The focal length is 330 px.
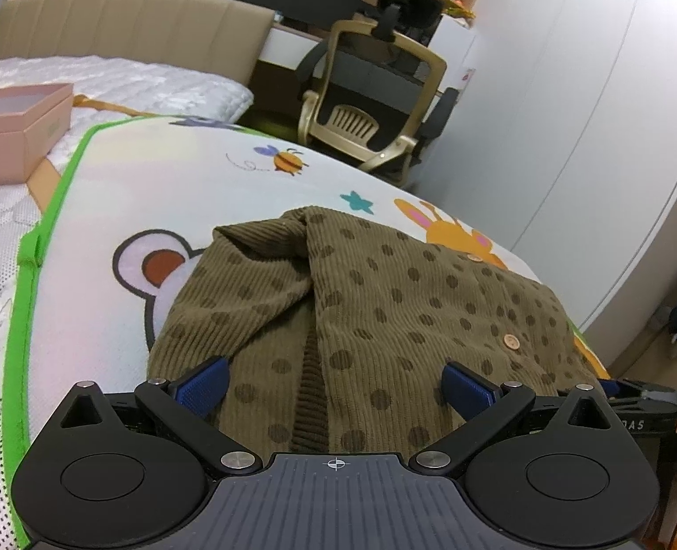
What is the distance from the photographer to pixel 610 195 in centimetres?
64.9

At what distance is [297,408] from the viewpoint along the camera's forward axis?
0.437 ft

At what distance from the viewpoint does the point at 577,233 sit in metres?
0.748

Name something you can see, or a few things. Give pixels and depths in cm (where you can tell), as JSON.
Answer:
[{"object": "pink box", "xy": [21, 125]}, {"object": "olive dotted cardigan", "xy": [379, 310], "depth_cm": 17.6}, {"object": "cartoon-printed mat", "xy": [166, 178], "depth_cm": 26.1}]

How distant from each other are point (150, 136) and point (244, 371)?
0.320 metres

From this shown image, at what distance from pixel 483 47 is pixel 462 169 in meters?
0.667

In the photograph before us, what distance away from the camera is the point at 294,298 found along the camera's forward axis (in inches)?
7.14

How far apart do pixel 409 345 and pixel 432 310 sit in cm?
4.9

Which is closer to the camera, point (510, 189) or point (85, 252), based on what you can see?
point (85, 252)

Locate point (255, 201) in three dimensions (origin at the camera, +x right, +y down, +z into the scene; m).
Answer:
(-0.075, -0.067, 0.291)

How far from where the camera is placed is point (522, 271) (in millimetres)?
478

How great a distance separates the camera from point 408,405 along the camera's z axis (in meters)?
0.128

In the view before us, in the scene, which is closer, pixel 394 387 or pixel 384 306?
pixel 394 387

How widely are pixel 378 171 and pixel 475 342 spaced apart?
109.1 cm

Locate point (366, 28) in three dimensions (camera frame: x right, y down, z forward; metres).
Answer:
(0.095, -0.831, 0.893)

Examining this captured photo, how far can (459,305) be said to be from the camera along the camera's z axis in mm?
210

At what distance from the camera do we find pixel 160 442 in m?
0.059

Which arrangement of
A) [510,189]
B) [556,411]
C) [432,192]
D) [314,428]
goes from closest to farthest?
[556,411] < [314,428] < [510,189] < [432,192]
